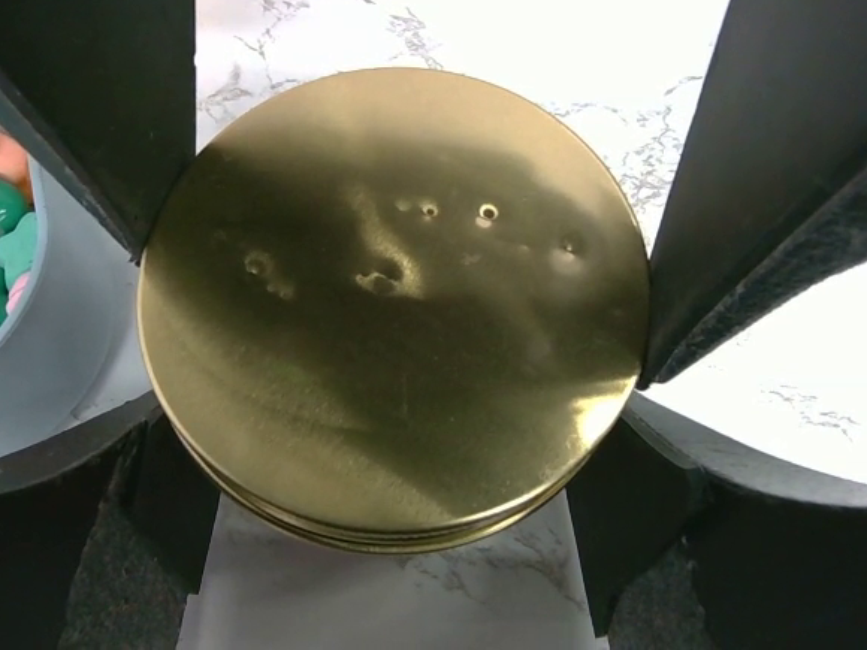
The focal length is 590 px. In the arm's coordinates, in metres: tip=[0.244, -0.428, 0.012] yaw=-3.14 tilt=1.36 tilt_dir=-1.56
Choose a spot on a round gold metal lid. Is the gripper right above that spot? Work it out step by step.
Round gold metal lid: at (393, 283)
Where the gripper would land: (393, 366)
Offset right in the picture: about 0.003 m
Offset up in the picture: about -0.010 m (measured parallel to the ground, though from here the point appears above the landing spot)
Picture right, in the arm's axes = (cos(yaw), sin(yaw)) = (cos(-3.14), sin(-3.14)) = (-1.000, -0.002)
Picture up, in the arm's axes = (-sin(yaw), cos(yaw)) = (0.002, -1.000)
Move = offset right * picture right + offset up * picture up = 0.003 * (-1.000, -0.002) + (-0.010) * (0.002, -1.000) = (-0.003, 0.010) m
New position = tip + move = (0.244, -0.428) + (-0.003, 0.010) = (0.241, -0.418) m
Distance to move = sqrt((-0.003)^2 + 0.010^2) = 0.010 m
Lined up (within 0.02 m)? 0.010 < 0.02, so yes
